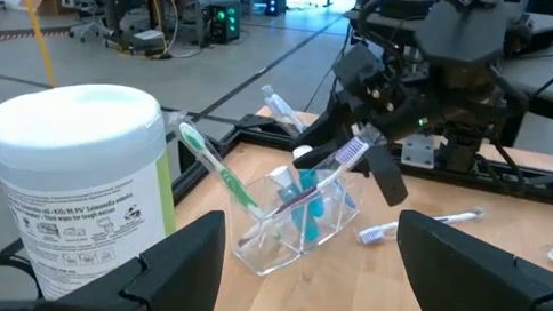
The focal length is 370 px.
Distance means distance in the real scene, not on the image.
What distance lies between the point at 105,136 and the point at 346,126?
250mm

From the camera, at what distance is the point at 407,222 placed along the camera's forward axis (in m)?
0.101

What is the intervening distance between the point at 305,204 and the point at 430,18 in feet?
0.732

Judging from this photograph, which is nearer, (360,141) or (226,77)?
(360,141)

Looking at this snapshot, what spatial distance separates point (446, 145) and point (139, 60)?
3.911 meters

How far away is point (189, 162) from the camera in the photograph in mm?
612

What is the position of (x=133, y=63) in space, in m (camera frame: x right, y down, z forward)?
(-1.495, -0.959, 3.847)

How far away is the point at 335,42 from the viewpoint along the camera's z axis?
16.066ft

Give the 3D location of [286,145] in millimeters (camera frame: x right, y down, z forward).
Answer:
(17, -17, 644)

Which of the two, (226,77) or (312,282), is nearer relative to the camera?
(312,282)

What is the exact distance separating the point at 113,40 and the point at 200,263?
4805 mm

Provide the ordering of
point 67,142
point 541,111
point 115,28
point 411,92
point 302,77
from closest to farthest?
point 67,142, point 411,92, point 541,111, point 302,77, point 115,28

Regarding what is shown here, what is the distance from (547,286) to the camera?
6.2 centimetres

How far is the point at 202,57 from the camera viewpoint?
4106 mm

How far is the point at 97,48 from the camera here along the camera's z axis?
14.061 feet

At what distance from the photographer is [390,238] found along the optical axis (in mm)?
459

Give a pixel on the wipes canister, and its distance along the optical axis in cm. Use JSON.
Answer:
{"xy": [80, 193], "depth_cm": 21.3}

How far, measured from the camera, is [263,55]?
427.6 cm
